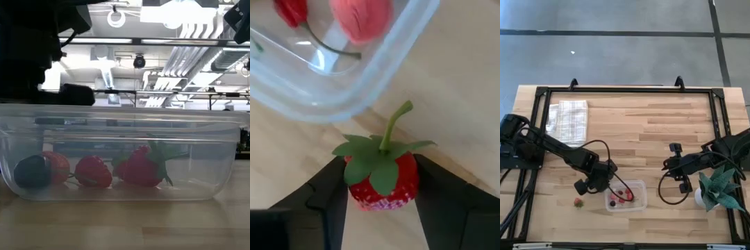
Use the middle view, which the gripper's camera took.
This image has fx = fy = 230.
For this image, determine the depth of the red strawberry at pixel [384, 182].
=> 3.4 inches
